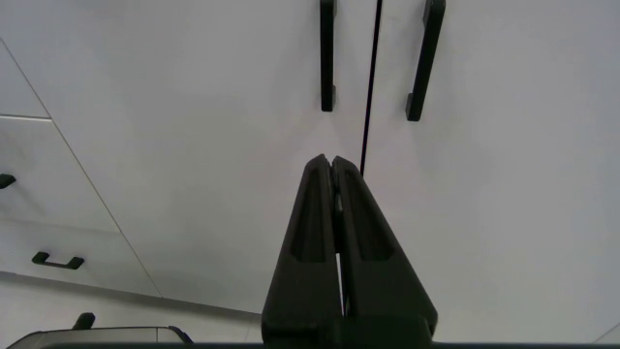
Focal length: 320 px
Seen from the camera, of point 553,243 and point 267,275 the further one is point 267,275.
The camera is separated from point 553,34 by 22.7 cm.
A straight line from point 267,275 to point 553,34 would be 47.1 cm long.
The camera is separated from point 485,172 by 31.1 cm.
